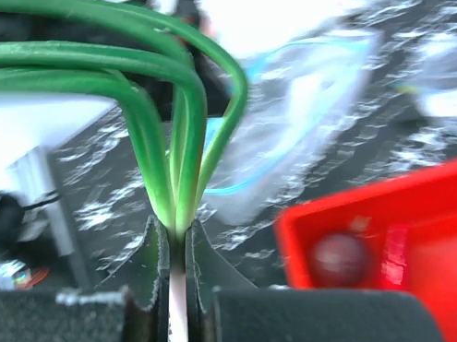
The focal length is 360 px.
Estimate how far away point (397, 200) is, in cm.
36.9
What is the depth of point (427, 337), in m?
0.031
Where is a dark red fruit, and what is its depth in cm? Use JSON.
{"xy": [339, 259], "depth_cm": 35.9}
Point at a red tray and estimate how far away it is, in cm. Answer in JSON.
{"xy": [431, 201], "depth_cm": 37.6}
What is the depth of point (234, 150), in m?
0.569
